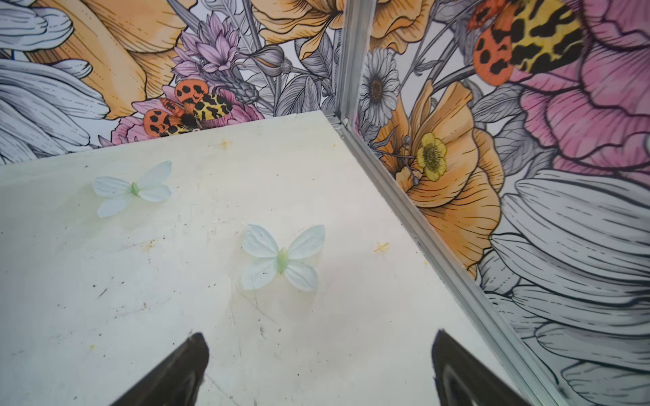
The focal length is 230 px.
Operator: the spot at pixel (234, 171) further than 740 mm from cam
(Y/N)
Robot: N.
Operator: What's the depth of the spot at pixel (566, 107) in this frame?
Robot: Maybe 188 mm.
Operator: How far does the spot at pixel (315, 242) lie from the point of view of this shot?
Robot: Somewhere near 282 mm.
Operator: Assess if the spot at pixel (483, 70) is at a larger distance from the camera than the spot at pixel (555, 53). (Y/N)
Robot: Y.
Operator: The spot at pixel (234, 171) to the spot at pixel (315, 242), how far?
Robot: Estimated: 169 mm.
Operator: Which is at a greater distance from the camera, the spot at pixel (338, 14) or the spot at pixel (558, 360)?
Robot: Farther: the spot at pixel (338, 14)
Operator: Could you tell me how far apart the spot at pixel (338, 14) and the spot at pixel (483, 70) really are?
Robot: Roughly 266 mm.
